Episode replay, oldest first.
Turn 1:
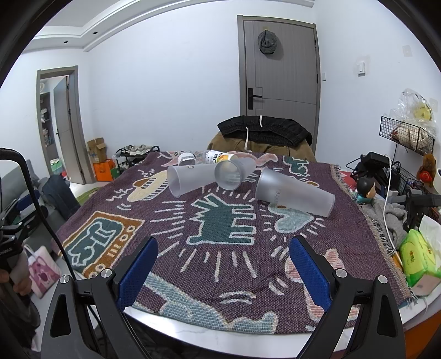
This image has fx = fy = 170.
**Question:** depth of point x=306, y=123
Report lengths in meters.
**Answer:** roughly 1.62 m

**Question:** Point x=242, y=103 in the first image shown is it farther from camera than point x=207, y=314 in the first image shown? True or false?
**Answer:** true

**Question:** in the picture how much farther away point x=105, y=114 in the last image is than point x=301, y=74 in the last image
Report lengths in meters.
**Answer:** roughly 0.55 m

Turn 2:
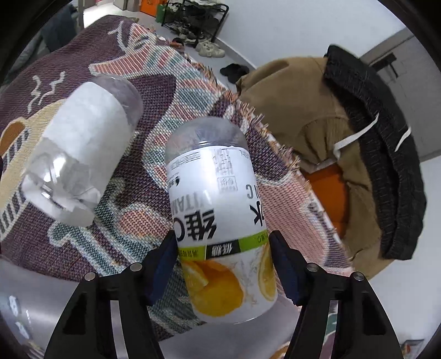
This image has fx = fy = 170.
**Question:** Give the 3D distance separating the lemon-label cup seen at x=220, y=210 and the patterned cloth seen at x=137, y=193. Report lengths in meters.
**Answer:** roughly 0.08 m

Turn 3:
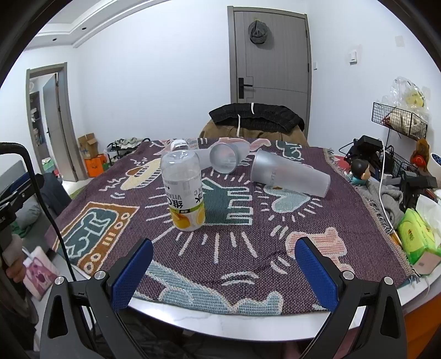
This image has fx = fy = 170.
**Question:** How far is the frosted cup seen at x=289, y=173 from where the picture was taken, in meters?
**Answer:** roughly 0.36 m

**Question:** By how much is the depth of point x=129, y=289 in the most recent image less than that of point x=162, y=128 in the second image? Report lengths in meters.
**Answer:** 0.08 m

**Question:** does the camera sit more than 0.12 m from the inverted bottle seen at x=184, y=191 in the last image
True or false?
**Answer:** true

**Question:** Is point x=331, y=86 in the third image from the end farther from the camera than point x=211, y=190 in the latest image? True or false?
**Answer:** true

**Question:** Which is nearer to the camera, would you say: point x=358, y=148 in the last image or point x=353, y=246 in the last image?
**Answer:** point x=353, y=246 in the last image

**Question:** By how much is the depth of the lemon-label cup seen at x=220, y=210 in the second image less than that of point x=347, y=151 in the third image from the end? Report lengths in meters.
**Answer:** 0.93 m

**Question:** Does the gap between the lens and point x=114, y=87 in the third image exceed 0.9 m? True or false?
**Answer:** true

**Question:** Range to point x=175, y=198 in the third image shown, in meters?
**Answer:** roughly 0.25 m

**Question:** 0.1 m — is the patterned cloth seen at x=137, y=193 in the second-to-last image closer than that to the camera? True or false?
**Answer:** false

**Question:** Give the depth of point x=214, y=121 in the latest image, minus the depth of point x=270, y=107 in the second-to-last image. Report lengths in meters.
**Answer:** 0.53 m

